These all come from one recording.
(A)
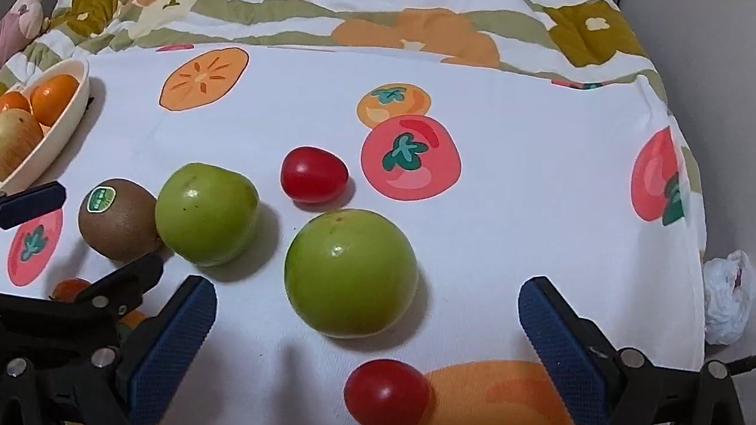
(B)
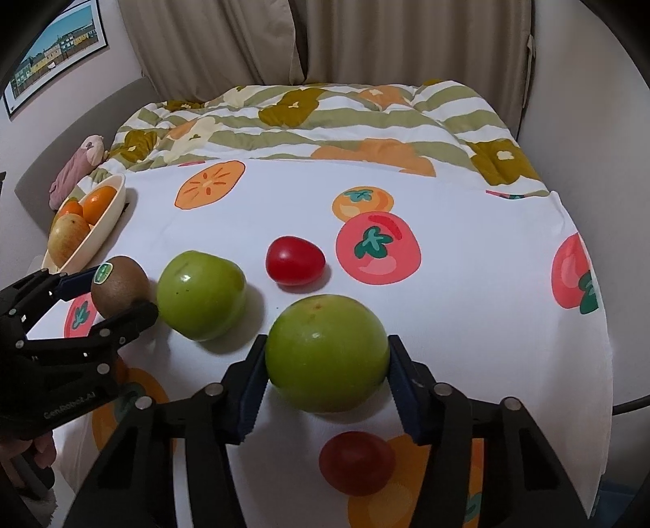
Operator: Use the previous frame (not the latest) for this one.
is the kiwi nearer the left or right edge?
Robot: left
